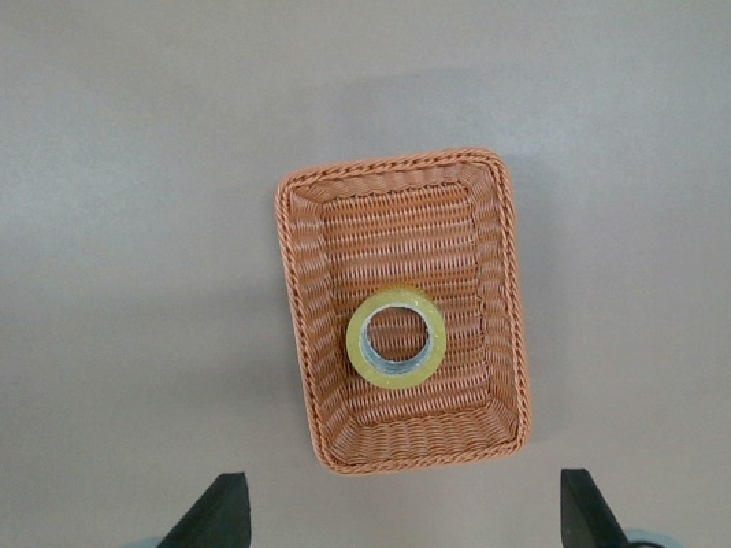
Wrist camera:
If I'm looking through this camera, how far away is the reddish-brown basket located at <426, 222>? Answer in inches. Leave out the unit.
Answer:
23.7
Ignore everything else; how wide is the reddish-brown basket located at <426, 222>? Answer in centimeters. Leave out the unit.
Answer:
24.4
